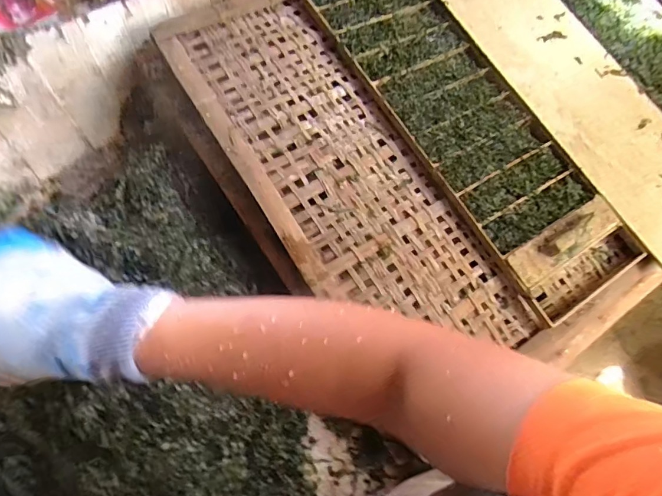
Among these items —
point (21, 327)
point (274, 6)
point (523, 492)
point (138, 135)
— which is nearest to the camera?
point (523, 492)

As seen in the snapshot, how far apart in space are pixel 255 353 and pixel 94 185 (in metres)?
0.696

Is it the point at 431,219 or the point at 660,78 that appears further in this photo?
the point at 660,78

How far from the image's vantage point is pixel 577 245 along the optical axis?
0.672 m

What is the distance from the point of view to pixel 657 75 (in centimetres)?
77.8

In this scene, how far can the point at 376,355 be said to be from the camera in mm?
280

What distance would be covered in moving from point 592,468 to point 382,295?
457 millimetres

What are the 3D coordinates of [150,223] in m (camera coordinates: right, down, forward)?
(-0.277, -0.040, 0.730)

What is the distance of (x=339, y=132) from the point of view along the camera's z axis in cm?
72.0

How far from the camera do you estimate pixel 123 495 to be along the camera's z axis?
550 millimetres

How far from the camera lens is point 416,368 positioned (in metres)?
0.263

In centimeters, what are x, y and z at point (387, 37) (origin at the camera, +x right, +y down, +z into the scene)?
(10.0, -36.9, 76.8)

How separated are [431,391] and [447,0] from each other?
77.2cm

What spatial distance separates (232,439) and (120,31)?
67.4cm

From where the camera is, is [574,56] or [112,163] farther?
[112,163]

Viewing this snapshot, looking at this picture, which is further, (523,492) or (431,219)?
(431,219)

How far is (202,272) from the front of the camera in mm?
667

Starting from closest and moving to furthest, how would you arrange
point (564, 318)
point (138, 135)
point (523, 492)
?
point (523, 492) < point (564, 318) < point (138, 135)

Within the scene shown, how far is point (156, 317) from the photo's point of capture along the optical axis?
310 mm

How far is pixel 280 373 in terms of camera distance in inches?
11.64

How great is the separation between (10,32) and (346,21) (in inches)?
20.07

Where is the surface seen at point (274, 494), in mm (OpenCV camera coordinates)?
(-70, 320, 613)

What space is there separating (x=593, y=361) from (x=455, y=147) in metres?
1.055
